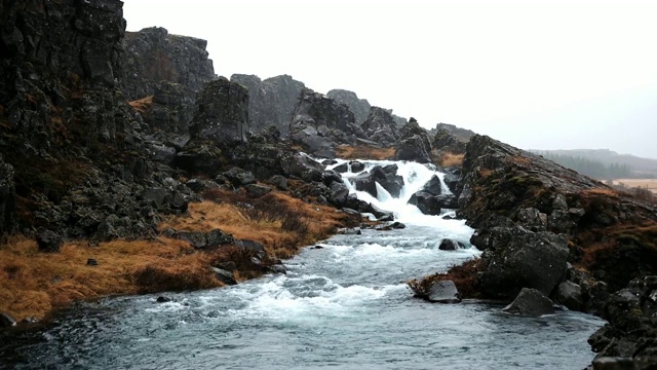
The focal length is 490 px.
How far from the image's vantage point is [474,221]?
5150 centimetres

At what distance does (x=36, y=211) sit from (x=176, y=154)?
37567 mm

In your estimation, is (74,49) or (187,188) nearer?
(74,49)

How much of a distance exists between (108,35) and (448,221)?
41.5 metres

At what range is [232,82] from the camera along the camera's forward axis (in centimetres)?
7269

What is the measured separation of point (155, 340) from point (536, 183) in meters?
36.2

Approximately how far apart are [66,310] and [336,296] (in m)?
12.2

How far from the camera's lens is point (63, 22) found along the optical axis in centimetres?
3975

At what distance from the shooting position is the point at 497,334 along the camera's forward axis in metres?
18.1

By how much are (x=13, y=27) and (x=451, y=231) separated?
40551mm

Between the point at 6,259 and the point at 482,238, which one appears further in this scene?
the point at 482,238

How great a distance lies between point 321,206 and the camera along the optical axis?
61531 millimetres

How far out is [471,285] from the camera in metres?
25.1

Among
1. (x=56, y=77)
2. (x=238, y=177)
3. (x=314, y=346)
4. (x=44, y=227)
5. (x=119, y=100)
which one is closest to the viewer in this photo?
(x=314, y=346)

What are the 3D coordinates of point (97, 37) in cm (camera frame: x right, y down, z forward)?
(-1998, -1272, 4203)

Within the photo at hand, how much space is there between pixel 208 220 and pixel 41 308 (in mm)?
21131

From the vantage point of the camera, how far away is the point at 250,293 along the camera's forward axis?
2495cm

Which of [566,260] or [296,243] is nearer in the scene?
[566,260]

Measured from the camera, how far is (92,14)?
138 feet

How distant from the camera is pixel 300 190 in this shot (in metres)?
65.9

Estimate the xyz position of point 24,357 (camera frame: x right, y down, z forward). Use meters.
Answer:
(-9.33, 5.27, 14.92)

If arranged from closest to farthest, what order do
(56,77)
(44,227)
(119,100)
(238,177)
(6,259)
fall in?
(6,259) → (44,227) → (56,77) → (119,100) → (238,177)

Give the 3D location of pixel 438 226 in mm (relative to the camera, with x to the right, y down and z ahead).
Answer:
(12443, 4688, 54906)
